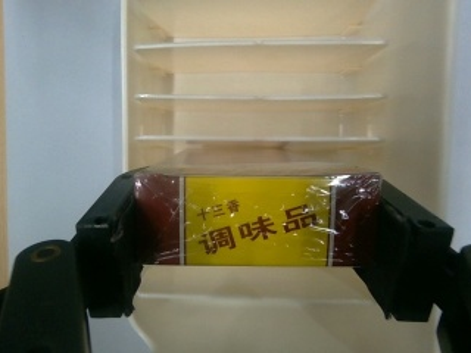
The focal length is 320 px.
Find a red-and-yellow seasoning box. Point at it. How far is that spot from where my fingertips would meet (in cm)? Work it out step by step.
Where the fingertips would meet: pixel (239, 194), depth ≈ 11.2 cm
Red-and-yellow seasoning box: pixel (278, 214), depth ≈ 6.7 cm
Forward = object depth - fingertip depth = 6.7 - 11.2 = -4.5 cm
Right of the fingertips ≈ 0.5 cm
Down from the fingertips ≈ 0.1 cm
Total distance = sqrt(forward^2 + right^2 + down^2) = sqrt((-4.5)^2 + 0.5^2 + 0.1^2) = 4.5 cm
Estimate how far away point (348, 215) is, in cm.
6.9
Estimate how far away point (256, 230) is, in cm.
6.7
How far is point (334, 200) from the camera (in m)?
0.07
